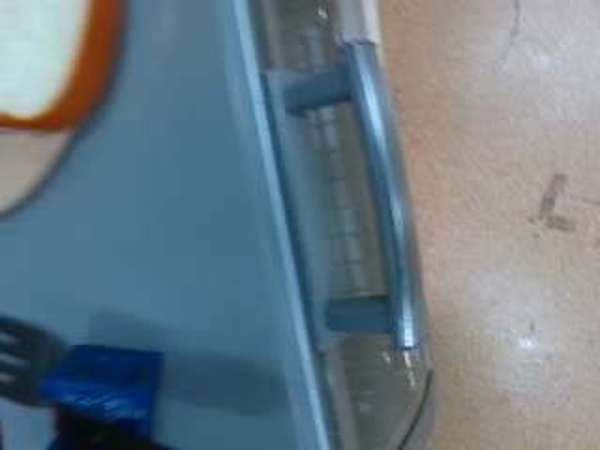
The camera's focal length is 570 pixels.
- Is the gap between the camera and the surface at column 62, row 424 smaller than 10 centimeters? Write 1 for yes and 0 for no.
- 0
- Depth of the surface at column 548, row 330 from the viewer? No need to be exact.
- 47 centimeters
- The surface at column 494, row 340 is it farther from camera than the surface at column 291, row 315? Write 1 for yes and 0 for no.
- 1
- how about the surface at column 520, row 55, is it farther than 25 centimeters from the camera
Write 1 for yes and 0 for no.
- 1
- How far away from the viewer does the surface at column 531, row 34 sit? No need to be exact.
- 45 centimeters
- Where along the depth axis is the surface at column 19, row 278, counting from the camera? No need to be exact.
- 29 centimeters
- distance the surface at column 62, row 424 and the surface at column 291, row 315
No need to be exact.
- 10 centimeters
